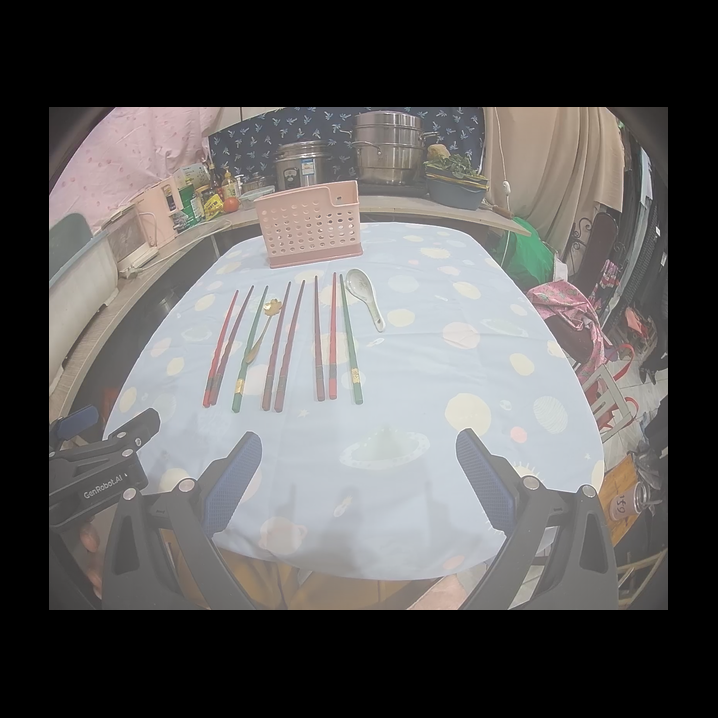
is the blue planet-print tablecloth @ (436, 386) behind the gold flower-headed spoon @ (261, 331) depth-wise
no
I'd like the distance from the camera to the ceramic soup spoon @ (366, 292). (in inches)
13.2
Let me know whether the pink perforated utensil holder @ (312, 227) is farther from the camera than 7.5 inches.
yes
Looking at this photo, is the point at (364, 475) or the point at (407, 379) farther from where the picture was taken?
point at (407, 379)
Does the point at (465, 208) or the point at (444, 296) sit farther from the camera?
point at (465, 208)
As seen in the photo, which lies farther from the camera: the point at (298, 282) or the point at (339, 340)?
point at (298, 282)
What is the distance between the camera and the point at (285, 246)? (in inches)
15.5
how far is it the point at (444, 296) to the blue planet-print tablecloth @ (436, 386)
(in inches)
6.4
